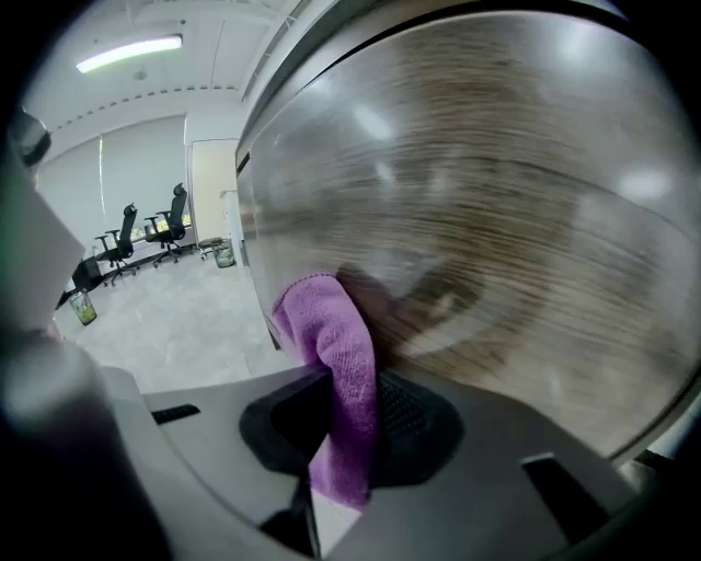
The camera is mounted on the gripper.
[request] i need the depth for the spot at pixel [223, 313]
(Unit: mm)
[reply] 869
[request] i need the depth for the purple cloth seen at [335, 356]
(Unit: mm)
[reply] 92
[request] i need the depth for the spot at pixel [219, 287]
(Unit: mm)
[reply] 1172
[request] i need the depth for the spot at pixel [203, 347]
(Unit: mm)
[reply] 619
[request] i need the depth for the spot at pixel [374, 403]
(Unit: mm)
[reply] 84
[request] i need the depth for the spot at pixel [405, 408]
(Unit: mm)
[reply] 66
